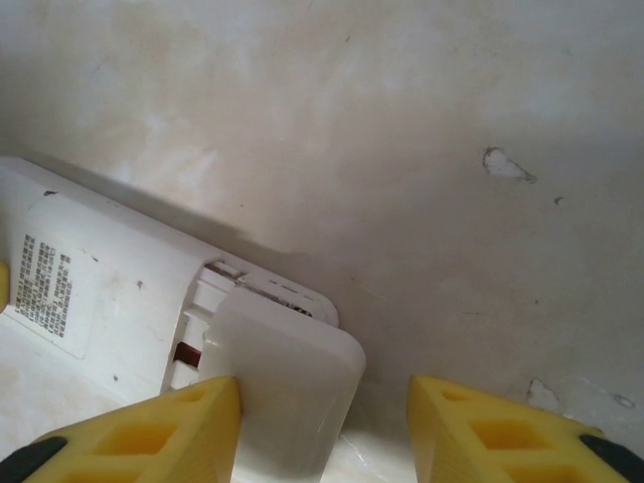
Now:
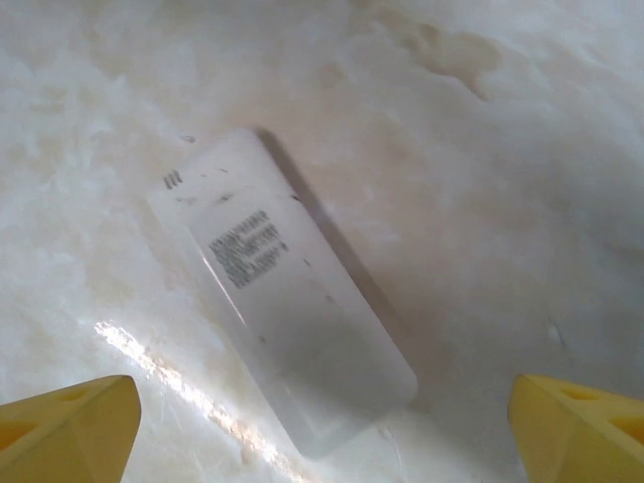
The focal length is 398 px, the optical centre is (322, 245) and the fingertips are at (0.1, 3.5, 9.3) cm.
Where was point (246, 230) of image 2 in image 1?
[28, 269]
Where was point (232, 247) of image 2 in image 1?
[31, 296]
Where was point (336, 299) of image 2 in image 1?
[147, 280]
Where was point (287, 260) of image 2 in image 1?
[76, 271]
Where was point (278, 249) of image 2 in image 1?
[63, 266]
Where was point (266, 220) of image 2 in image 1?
[34, 243]
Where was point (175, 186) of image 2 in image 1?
out of view
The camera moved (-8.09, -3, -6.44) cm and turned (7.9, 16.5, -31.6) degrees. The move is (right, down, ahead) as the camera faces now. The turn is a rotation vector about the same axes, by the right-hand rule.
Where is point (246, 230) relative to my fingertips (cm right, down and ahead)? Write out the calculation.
Same point in image 1: (28, 269)
Lens distortion: small
Corrected for the turn = (28, 269) rotated by (-7.9, -16.5, 31.6) degrees = (-164, 94)
Parallax in x = -164 − 246 = -410 px
Pixels from centre = -164 − 322 = -486 px
Depth = (focal length × move right − pixels from centre × move ahead) / parallax = (398 × (-8.09) − (-486) × (-6.44)) / (-410) = (-3219.82 − 3129.84) / (-410) = -6349.66 / (-410) = 15.5 cm
Right of the camera = (x − centre x) × depth / focal length = (246 − 322) × 15.5 / 398 = -3.0 cm
Down from the camera = (y − centre y) × depth / focal length = (230 − 245) × 15.5 / 398 = -0.6 cm
Offset = (right, down, depth) − fingertips = (-3.0, -0.6, 15.5) − (0.1, 3.5, 9.3) = (-3.1, -4.1, 6.2) cm
If I closed now, would that point be between the fingertips? no
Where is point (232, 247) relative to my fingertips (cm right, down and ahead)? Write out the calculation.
Same point in image 1: (31, 296)
Lens distortion: small
Corrected for the turn = (31, 296) rotated by (-7.9, -16.5, 31.6) degrees = (-186, 123)
Parallax in x = -186 − 232 = -418 px
Pixels from centre = -186 − 322 = -508 px
Depth = (focal length × move right − pixels from centre × move ahead) / parallax = (398 × (-8.09) − (-508) × (-6.44)) / (-418) = (-3219.82 − 3271.52) / (-418) = -6491.34 / (-418) = 15.5 cm
Right of the camera = (x − centre x) × depth / focal length = (232 − 322) × 15.5 / 398 = -3.5 cm
Down from the camera = (y − centre y) × depth / focal length = (247 − 245) × 15.5 / 398 = 0.1 cm
Offset = (right, down, depth) − fingertips = (-3.5, 0.1, 15.5) − (0.1, 3.5, 9.3) = (-3.6, -3.4, 6.2) cm
If I closed now, would that point be between the fingertips? no
